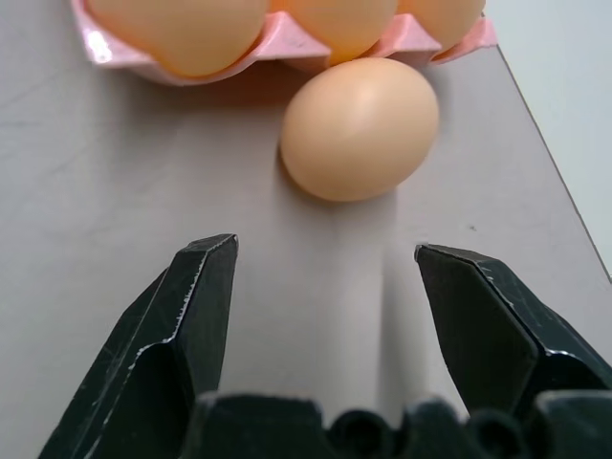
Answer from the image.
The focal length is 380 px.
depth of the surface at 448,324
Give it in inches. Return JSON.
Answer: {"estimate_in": 3.3}
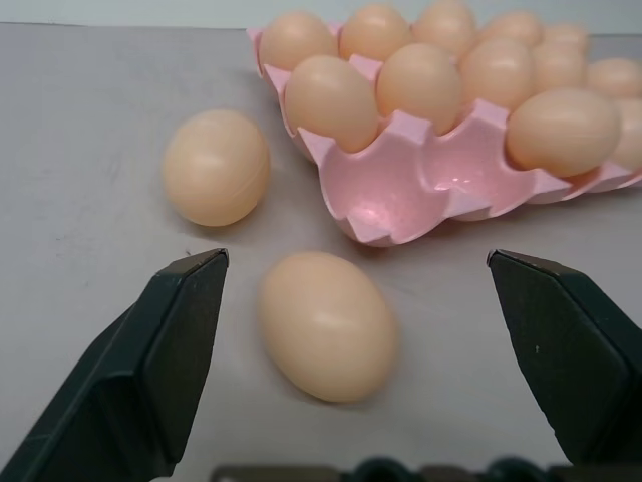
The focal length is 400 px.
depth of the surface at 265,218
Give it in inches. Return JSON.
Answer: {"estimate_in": 7.0}
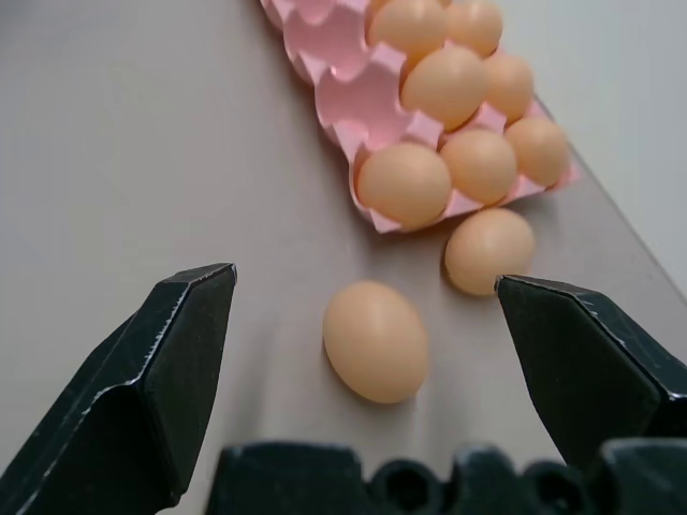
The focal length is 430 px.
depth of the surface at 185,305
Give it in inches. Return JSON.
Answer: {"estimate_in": 2.8}
